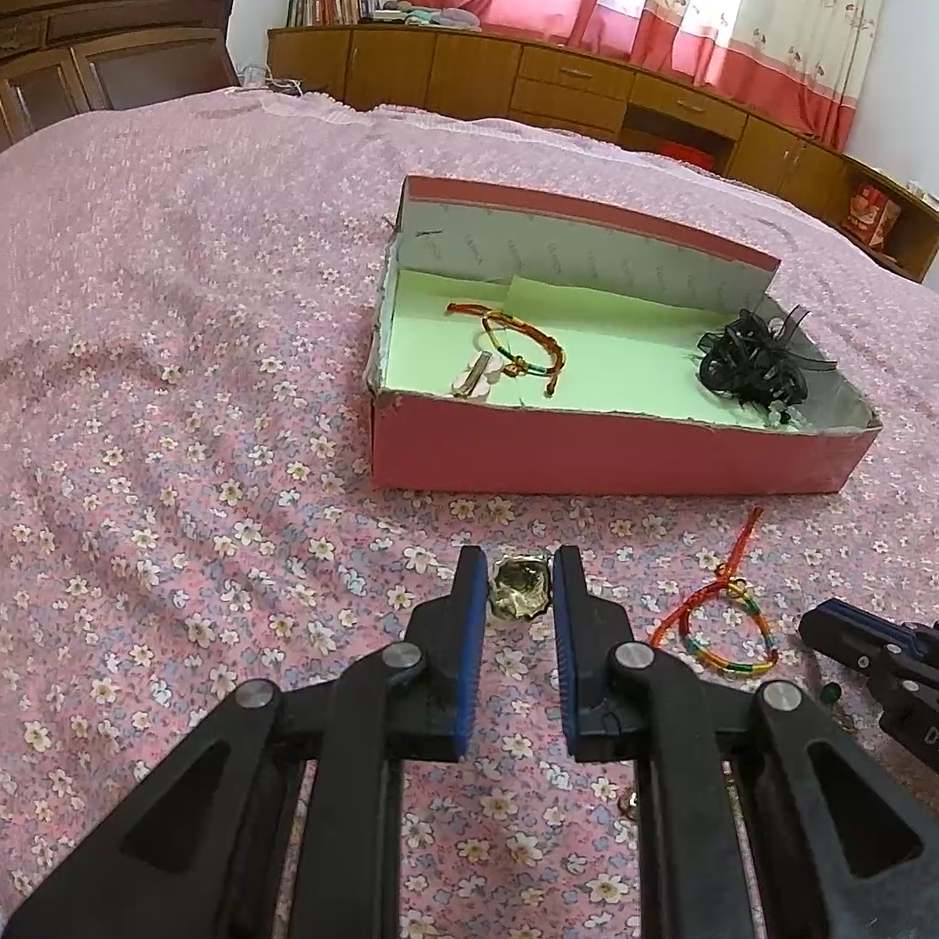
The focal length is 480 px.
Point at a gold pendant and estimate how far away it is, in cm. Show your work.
Position in the image: (519, 587)
Edge pixels: (519, 555), (519, 620)
Size in pixels = 620 - 555 = 65 px
Real size: about 1.7 cm
Depth = focal length * real size / size in pixels = 480 * 1.7 / 65 = 12.6 cm
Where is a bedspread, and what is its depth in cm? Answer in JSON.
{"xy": [171, 432], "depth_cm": 17.8}
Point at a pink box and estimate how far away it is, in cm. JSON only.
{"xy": [602, 462], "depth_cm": 18.9}
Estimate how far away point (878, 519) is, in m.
0.237
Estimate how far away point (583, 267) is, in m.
0.300
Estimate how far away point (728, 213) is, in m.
0.529
